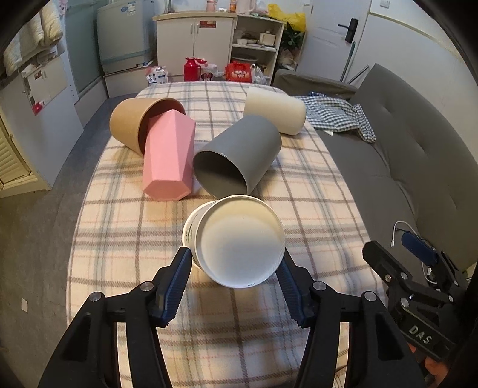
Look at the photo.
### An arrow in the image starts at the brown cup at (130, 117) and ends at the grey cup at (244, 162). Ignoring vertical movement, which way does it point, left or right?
Right.

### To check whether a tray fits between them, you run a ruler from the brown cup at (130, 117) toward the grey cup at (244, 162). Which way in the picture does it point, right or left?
Right.

